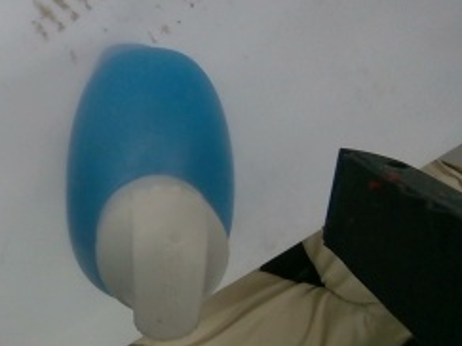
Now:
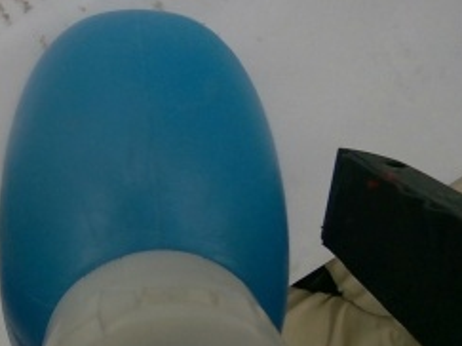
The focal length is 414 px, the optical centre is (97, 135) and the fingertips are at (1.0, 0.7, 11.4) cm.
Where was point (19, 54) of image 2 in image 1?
[53, 64]
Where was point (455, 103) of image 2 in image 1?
[406, 113]
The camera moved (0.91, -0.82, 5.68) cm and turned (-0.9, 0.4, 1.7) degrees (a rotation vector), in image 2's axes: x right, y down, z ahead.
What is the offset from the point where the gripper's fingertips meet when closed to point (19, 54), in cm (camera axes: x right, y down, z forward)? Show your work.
Match in image 1: (53, 64)
Lens distortion: small
Without the rotation = (53, 64) rotated by (0.9, -0.4, -1.7) degrees = (48, 59)
Parallax in x = 48 - 19 = 29 px
Pixels from centre = 48 - 97 = -49 px
Depth = (focal length * move right - pixels from centre * move ahead) / parallax = (414 * 0.91 - (-49) * 5.68) / 29 = (376.74 - (-278.32)) / 29 = 655.06 / 29 = 22.6 cm
Right of the camera = (x - centre x) * depth / focal length = (19 - 97) * 22.6 / 414 = -4.3 cm
Down from the camera = (y - centre y) * depth / focal length = (54 - 135) * 22.6 / 414 = -4.4 cm
From the fingertips = (right, down, depth) - fingertips = (-4.3, -4.4, 22.6) - (1.0, 0.7, 11.4) = (-5.3, -5.1, 11.2) cm
Between the fingers? no
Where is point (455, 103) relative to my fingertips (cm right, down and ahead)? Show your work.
Match in image 1: (406, 113)
Lens distortion: small
Without the rotation = (406, 113) rotated by (0.9, -0.4, -1.7) degrees = (401, 98)
Parallax in x = 401 - 455 = -54 px
Pixels from centre = 401 - 97 = 304 px
Depth = (focal length * move right - pixels from centre * move ahead) / parallax = (414 * 0.91 - 304 * 5.68) / (-54) = (376.74 - 1726.72) / (-54) = -1349.98 / (-54) = 25.0 cm
Right of the camera ~ 21.9 cm
Down from the camera ~ -2.0 cm
From the fingertips = (right, down, depth) - fingertips = (21.9, -2.0, 25.0) - (1.0, 0.7, 11.4) = (20.9, -2.7, 13.6) cm
Between the fingers? no
